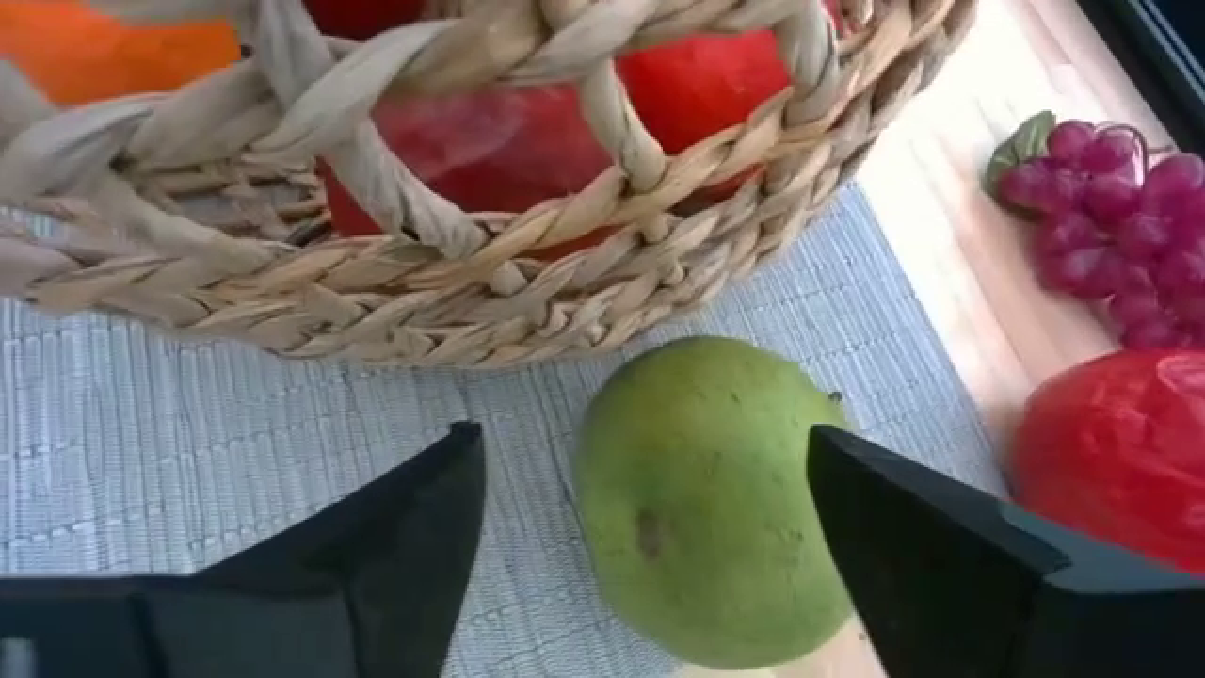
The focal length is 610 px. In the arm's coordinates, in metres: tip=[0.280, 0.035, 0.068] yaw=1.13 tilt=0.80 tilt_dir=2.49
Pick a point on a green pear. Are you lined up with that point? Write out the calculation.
Green pear: pixel (705, 537)
Where the gripper would land if lowered straight down: (616, 479)
Gap right in the picture ≈ 0.017 m
Gap up in the picture ≈ -0.013 m
Picture right, in the arm's axes = (cos(yaw), sin(yaw)) = (cos(1.13), sin(1.13)) = (0.427, 0.904)
Picture up, in the arm's axes = (-sin(yaw), cos(yaw)) = (-0.904, 0.427)
Move = gap right × picture right + gap up × picture up = 0.017 × (0.427, 0.904) + (-0.013) × (-0.904, 0.427) = (0.019, 0.010) m
Target = tip + move = (0.280, 0.035) + (0.019, 0.010) = (0.299, 0.045) m
Length of the move = √(0.019² + 0.010²) = 0.021 m
Lined up (within 0.02 m)? 0.021 ≥ 0.02, so no
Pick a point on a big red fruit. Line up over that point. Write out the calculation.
Big red fruit: pixel (1106, 458)
Where the gripper would land if lowered straight down: (616, 479)
Gap right in the picture ≈ 0.158 m
Gap up in the picture ≈ 0.015 m
Picture right, in the arm's axes = (cos(yaw), sin(yaw)) = (cos(1.13), sin(1.13)) = (0.427, 0.904)
Picture up, in the arm's axes = (-sin(yaw), cos(yaw)) = (-0.904, 0.427)
Move = gap right × picture right + gap up × picture up = 0.158 × (0.427, 0.904) + 0.015 × (-0.904, 0.427) = (0.054, 0.149) m
Target = tip + move = (0.280, 0.035) + (0.054, 0.149) = (0.334, 0.184) m
Length of the move = √(0.054² + 0.149²) = 0.158 m
Lined up before the move (within 0.02 m)? 0.158 ≥ 0.02, so no
